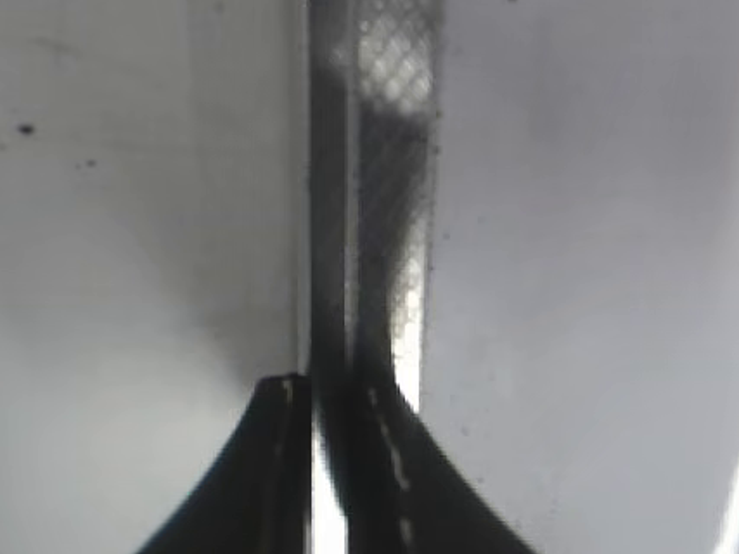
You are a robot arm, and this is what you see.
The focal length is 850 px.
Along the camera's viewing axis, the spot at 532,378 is 4.7 inches out.
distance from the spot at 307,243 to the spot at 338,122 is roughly 0.6 inches
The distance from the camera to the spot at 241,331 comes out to 4.4 inches.
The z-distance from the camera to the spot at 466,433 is 4.8 inches.
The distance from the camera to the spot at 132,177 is 3.9 inches.
